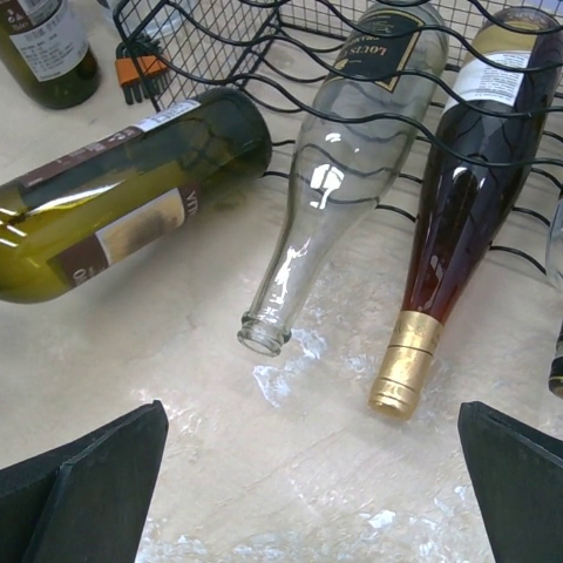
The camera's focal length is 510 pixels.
Question: Suppose the white label at x=53, y=46 is to be moved into the bottle at x=350, y=157's column of the photo. Is the needed shift toward the left?
Answer: no

Question: If the white label at x=53, y=46 were pushed sideways until it fit snugly against the bottle at x=350, y=157, which way would it travel in the photo, right or left?
Answer: right

Question: If the gold cap at x=395, y=393 were shoved to the right across the picture, would it head toward the edge or the middle?
Answer: the edge

